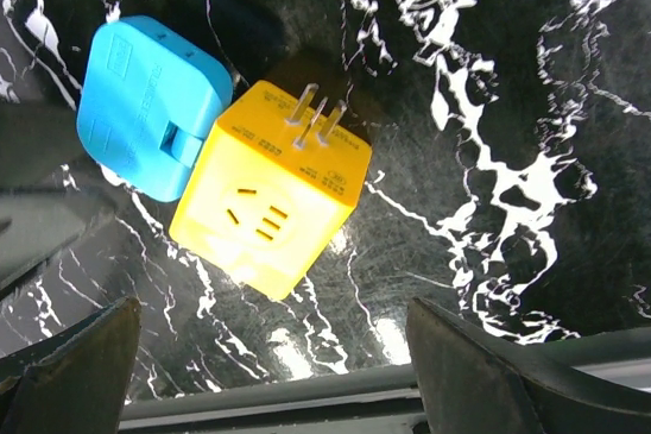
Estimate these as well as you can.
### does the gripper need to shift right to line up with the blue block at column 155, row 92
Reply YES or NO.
NO.

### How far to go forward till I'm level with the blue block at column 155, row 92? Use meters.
~0.080 meters.

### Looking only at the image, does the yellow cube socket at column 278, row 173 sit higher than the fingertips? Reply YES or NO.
YES.

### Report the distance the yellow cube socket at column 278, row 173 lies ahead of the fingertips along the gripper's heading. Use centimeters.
~4.6 centimeters.

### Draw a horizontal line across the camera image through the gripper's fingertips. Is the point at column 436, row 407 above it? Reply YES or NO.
NO.

